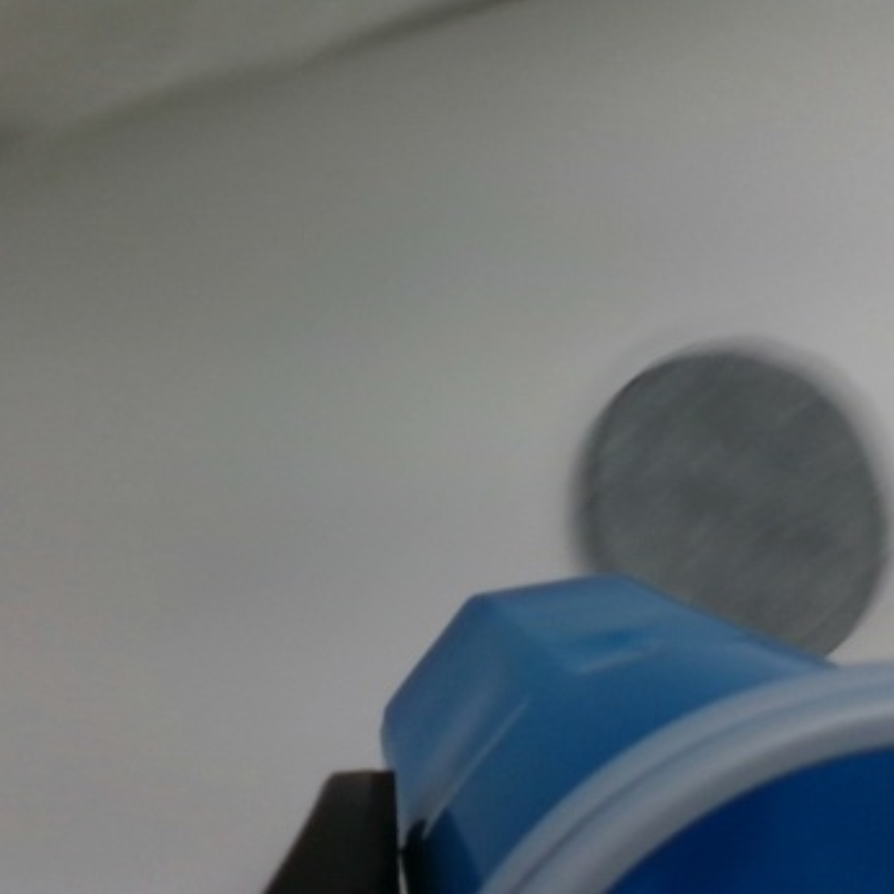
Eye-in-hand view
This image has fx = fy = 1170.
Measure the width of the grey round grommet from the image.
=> 85mm.
